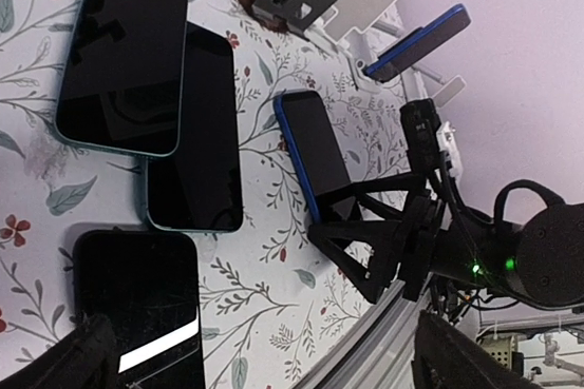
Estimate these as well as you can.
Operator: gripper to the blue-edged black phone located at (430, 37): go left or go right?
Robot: The blue-edged black phone located at (430, 37)? right.
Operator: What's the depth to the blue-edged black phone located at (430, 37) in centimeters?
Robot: Somewhere near 37.0 cm.
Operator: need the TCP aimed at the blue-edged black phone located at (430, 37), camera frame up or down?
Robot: Shift up.
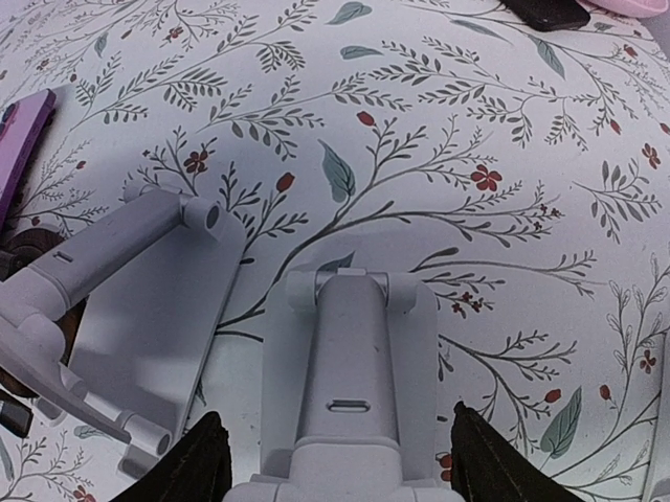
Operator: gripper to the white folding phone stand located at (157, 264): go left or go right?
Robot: The white folding phone stand located at (157, 264)? left.
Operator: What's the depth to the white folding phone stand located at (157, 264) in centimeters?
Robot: Somewhere near 14.2 cm.
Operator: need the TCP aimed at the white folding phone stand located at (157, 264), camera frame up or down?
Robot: Shift up.
